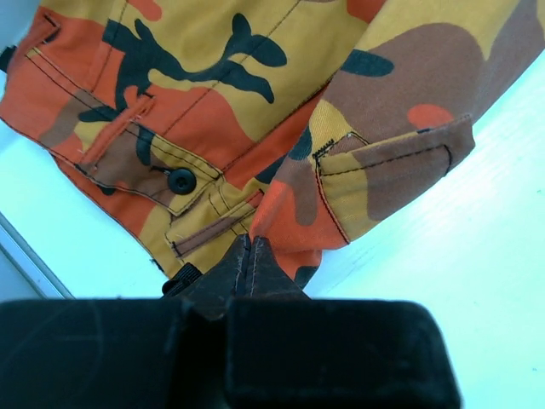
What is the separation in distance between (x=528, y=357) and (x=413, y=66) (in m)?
0.21

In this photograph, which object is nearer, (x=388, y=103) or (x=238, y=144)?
(x=388, y=103)

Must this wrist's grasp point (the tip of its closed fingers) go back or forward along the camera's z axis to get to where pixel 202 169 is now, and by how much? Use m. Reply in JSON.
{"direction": "forward", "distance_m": 0.054}

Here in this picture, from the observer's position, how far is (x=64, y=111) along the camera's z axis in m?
0.21

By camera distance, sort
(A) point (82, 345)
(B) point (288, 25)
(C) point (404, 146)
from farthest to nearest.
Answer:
(B) point (288, 25) > (C) point (404, 146) > (A) point (82, 345)

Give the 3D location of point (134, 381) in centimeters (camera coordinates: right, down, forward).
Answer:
(-1.2, 1.6, 3.0)

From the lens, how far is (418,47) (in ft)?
0.46

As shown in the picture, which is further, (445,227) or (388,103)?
(445,227)

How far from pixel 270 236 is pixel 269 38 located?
12.3 cm

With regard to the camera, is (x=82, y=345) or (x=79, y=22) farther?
(x=79, y=22)

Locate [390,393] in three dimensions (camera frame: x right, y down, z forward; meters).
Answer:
(0.011, 0.016, 0.029)

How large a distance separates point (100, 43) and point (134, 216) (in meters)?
0.11

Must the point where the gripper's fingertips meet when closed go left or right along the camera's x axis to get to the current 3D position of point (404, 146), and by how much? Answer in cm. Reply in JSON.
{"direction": "right", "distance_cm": 6.2}

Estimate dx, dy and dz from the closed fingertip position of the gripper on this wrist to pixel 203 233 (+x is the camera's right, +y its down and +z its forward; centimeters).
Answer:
(-3.3, -0.1, 5.6)

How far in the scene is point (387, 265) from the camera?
0.23 meters

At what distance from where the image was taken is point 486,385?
0.743 feet

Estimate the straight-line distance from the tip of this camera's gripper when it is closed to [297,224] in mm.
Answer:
22

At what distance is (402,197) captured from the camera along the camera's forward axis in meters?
0.15

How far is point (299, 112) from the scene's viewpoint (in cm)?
20.6

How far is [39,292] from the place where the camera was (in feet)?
0.80

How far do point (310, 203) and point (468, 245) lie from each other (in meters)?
0.14

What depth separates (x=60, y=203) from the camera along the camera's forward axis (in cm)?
23.7

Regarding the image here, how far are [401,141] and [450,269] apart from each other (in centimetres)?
13.0

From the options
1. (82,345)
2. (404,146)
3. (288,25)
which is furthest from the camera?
(288,25)

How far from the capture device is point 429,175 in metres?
0.15

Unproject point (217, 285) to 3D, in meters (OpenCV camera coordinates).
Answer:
(-0.013, 0.021, 0.090)

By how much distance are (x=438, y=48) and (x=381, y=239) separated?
0.12 m
